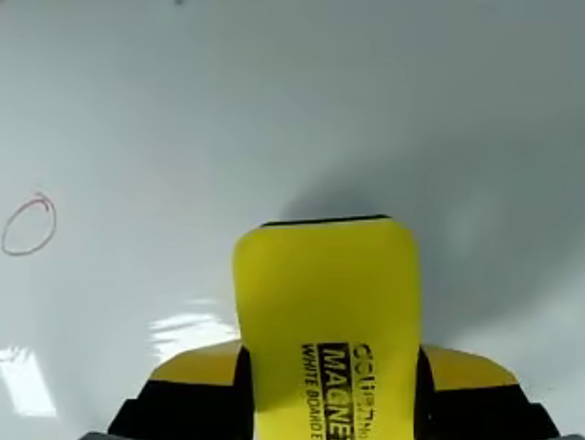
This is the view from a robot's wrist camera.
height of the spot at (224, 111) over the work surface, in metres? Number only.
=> 0.000
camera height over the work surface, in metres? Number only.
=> 0.137
